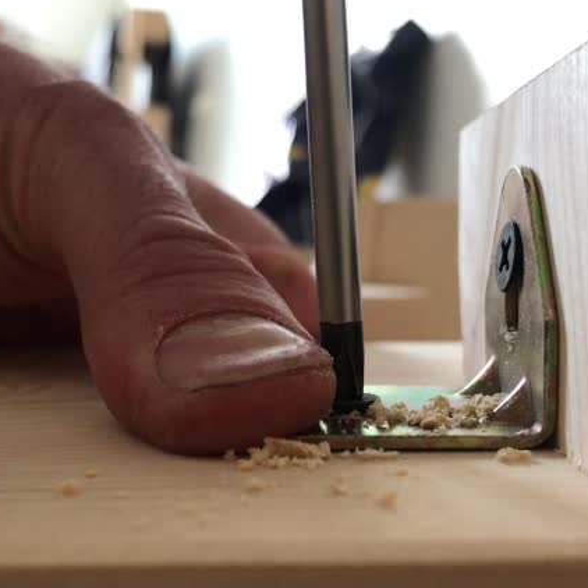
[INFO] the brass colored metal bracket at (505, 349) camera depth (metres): 0.190
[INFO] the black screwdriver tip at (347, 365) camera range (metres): 0.185
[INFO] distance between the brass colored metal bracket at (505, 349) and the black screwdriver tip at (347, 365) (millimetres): 21
